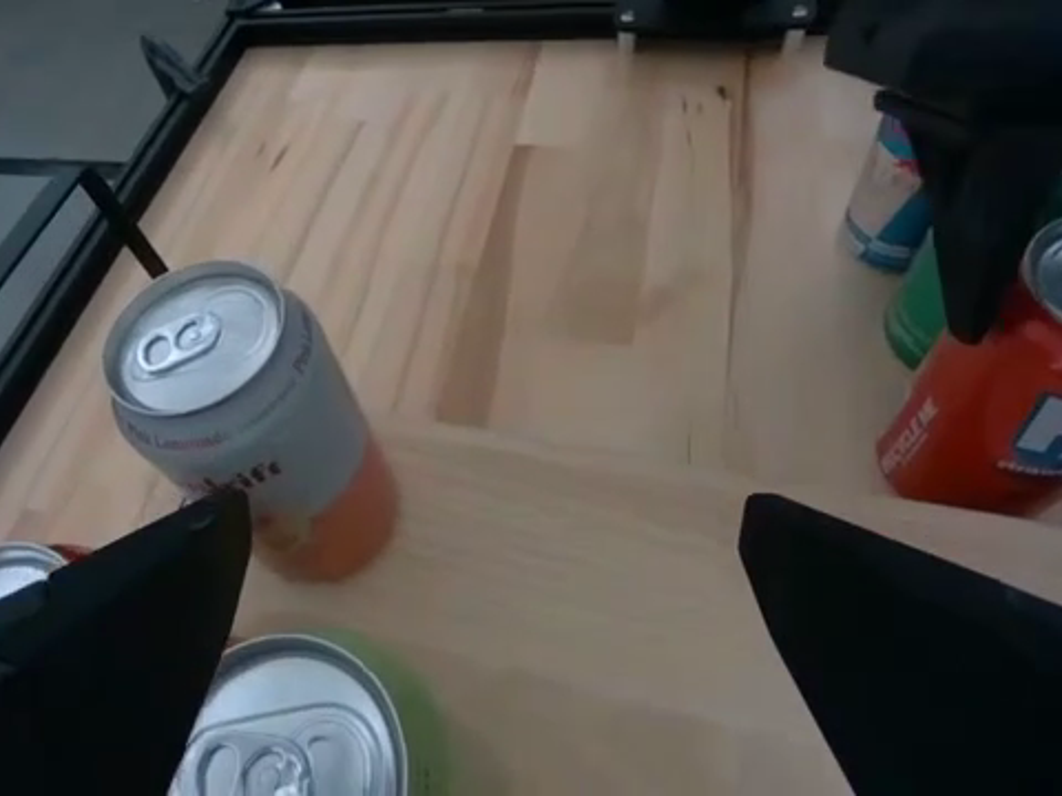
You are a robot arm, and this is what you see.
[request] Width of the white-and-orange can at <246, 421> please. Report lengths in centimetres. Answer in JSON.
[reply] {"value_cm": 5.8}
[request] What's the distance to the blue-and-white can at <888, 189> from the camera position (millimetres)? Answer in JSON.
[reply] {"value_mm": 331}
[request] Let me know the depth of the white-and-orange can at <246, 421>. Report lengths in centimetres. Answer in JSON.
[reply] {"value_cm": 19.2}
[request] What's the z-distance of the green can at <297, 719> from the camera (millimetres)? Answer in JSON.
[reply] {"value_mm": 135}
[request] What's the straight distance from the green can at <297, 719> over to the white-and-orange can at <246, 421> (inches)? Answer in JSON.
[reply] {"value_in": 3.3}
